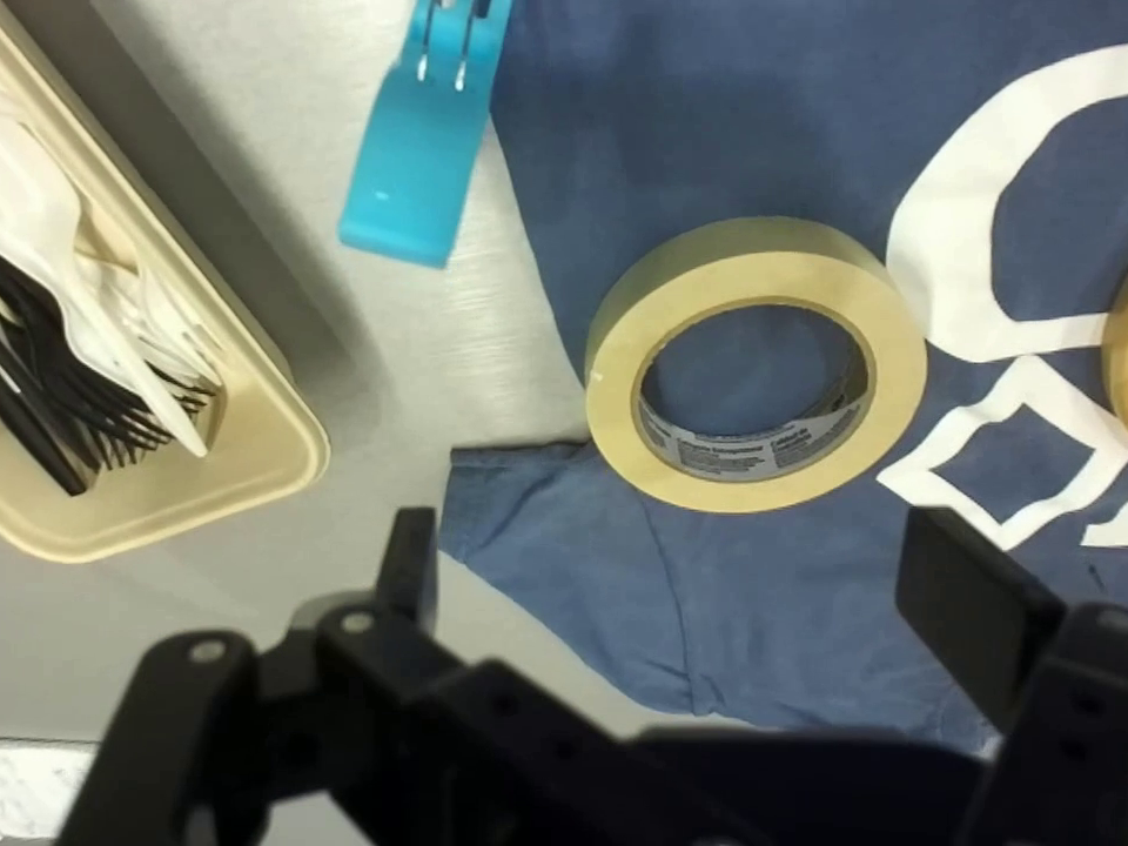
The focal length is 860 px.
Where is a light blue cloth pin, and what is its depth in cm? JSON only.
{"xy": [403, 209], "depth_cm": 16.6}
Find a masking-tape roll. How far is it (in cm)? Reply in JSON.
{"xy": [747, 262], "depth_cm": 26.5}
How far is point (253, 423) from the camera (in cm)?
32.5
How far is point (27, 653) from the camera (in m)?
0.49
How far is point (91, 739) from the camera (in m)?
0.55
